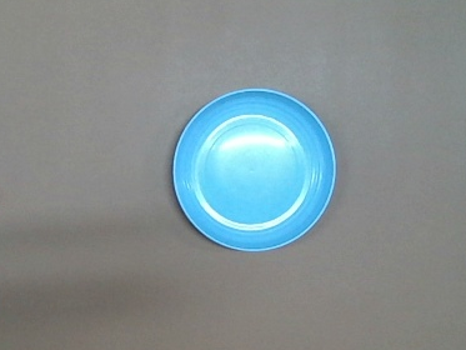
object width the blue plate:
19.8 cm
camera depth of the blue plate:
61.2 cm
